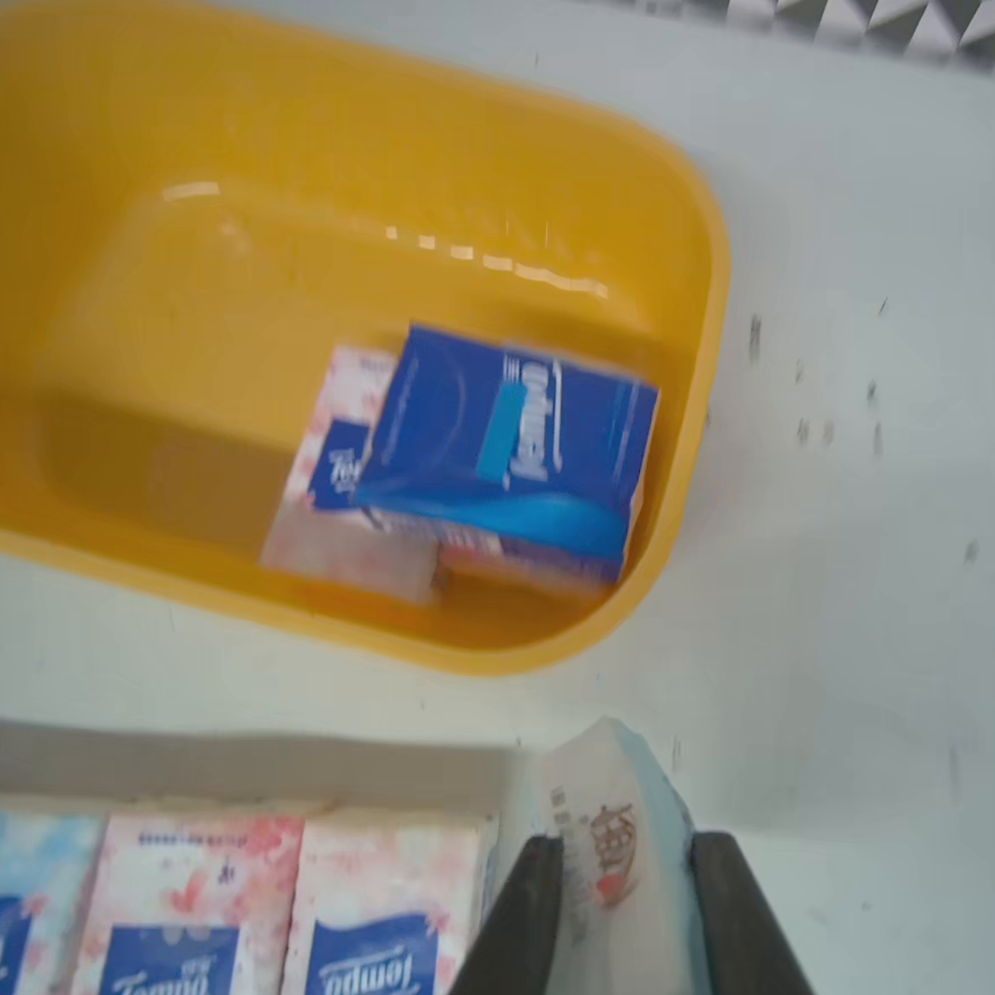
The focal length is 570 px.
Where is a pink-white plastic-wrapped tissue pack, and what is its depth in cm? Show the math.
Pixel: (196, 881)
Edge pixels: (87, 915), (290, 917)
Size in the image = √((290 - 87)² + (917 - 915)²) = 203 px
True size ≈ 5.4 cm
Distance = focal length × true size / size in the image = 570 × 5.4 / 203 = 15.2 cm
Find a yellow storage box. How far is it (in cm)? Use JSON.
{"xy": [150, 193], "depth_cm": 23.4}
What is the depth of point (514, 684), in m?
0.202
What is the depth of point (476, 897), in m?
0.161
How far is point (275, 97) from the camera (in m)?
0.204
